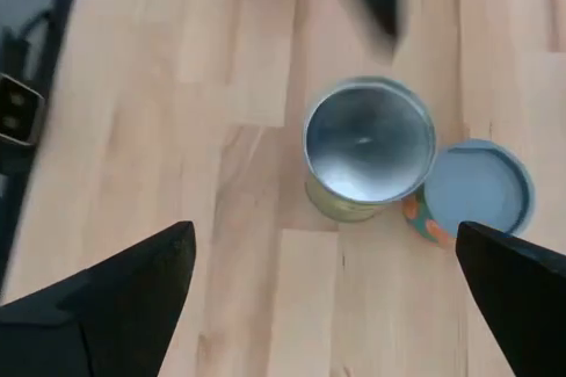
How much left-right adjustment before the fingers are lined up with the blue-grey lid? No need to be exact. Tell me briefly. Approximately 99 mm right.
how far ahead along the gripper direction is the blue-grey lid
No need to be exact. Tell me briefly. 114 mm from the fingertips.
